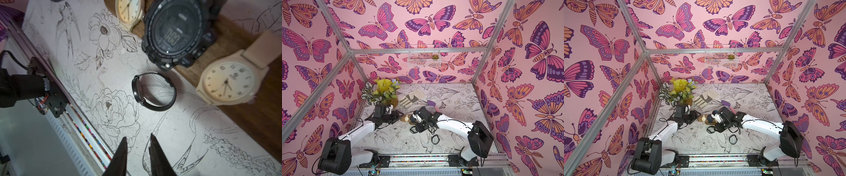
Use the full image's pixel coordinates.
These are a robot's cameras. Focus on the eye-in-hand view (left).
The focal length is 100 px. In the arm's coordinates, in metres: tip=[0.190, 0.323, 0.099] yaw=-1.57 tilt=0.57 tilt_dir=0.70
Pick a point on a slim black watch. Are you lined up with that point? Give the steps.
Slim black watch: pixel (152, 92)
Where the gripper would land: (158, 113)
Offset right in the picture ≈ -0.011 m
Offset up in the picture ≈ 0.036 m
Picture right, in the arm's axes = (cos(yaw), sin(yaw)) = (cos(-1.57), sin(-1.57)) = (0.001, -1.000)
Picture up, in the arm's axes = (-sin(yaw), cos(yaw)) = (1.000, 0.001)
Move = offset right * picture right + offset up * picture up = -0.011 * (0.001, -1.000) + 0.036 * (1.000, 0.001) = (0.036, 0.011) m
Target = tip + move = (0.190, 0.323) + (0.036, 0.011) = (0.226, 0.334) m
Length of the move = sqrt(0.036^2 + 0.011^2) = 0.038 m
Lined up (within 0.02 m)? 0.038 >= 0.02, so no
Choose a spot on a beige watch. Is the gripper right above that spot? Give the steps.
Beige watch: pixel (128, 10)
Where the gripper would land: (158, 113)
Offset right in the picture ≈ -0.011 m
Offset up in the picture ≈ 0.119 m
Picture right, in the arm's axes = (cos(yaw), sin(yaw)) = (cos(-1.57), sin(-1.57)) = (0.001, -1.000)
Picture up, in the arm's axes = (-sin(yaw), cos(yaw)) = (1.000, 0.001)
Move = offset right * picture right + offset up * picture up = -0.011 * (0.001, -1.000) + 0.119 * (1.000, 0.001) = (0.119, 0.011) m
Target = tip + move = (0.190, 0.323) + (0.119, 0.011) = (0.309, 0.334) m
Length of the move = sqrt(0.119^2 + 0.011^2) = 0.120 m
Lined up (within 0.02 m)? 0.120 >= 0.02, so no
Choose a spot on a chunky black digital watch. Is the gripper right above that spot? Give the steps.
Chunky black digital watch: pixel (174, 32)
Where the gripper would land: (158, 113)
Offset right in the picture ≈ 0.031 m
Offset up in the picture ≈ 0.089 m
Picture right, in the arm's axes = (cos(yaw), sin(yaw)) = (cos(-1.57), sin(-1.57)) = (0.001, -1.000)
Picture up, in the arm's axes = (-sin(yaw), cos(yaw)) = (1.000, 0.001)
Move = offset right * picture right + offset up * picture up = 0.031 * (0.001, -1.000) + 0.089 * (1.000, 0.001) = (0.089, -0.031) m
Target = tip + move = (0.190, 0.323) + (0.089, -0.031) = (0.279, 0.292) m
Length of the move = sqrt(0.089^2 + (-0.031)^2) = 0.094 m
Lined up (within 0.02 m)? 0.094 >= 0.02, so no
